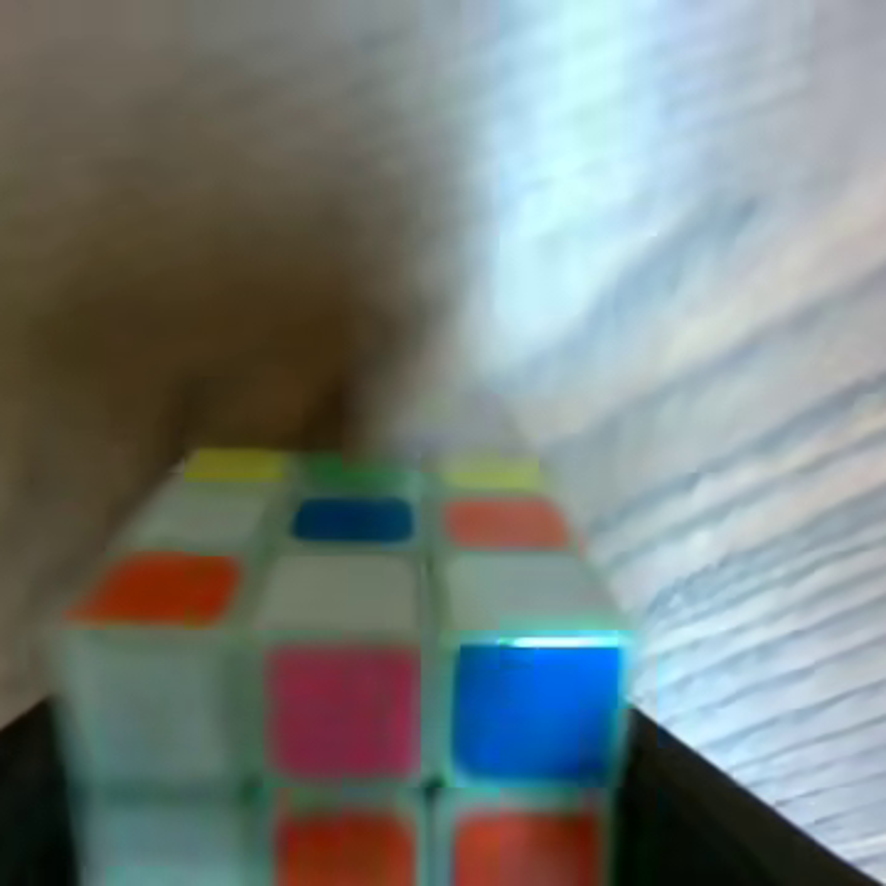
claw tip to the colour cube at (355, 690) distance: 13 millimetres
